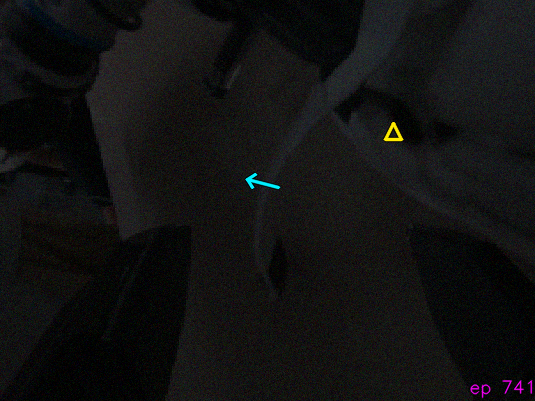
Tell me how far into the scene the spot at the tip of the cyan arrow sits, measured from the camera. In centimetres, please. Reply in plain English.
Its depth is about 19.1 centimeters.

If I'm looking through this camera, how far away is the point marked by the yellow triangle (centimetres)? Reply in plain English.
It's about 8.7 centimeters away.

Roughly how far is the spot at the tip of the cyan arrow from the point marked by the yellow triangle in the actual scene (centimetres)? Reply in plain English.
About 11.4 centimeters.

